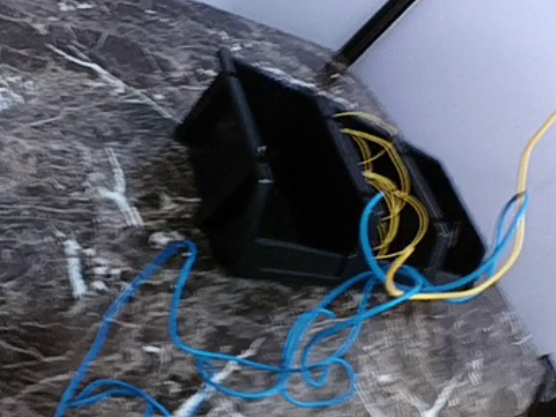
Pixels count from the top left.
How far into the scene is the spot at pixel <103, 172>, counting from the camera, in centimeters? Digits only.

31.0

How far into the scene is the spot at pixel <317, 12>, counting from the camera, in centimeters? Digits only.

80.5

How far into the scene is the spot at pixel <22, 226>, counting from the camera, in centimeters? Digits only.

24.2

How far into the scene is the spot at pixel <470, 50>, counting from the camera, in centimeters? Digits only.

81.1

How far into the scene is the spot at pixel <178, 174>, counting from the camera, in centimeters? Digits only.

36.2

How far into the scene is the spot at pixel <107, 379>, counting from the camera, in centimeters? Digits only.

22.4

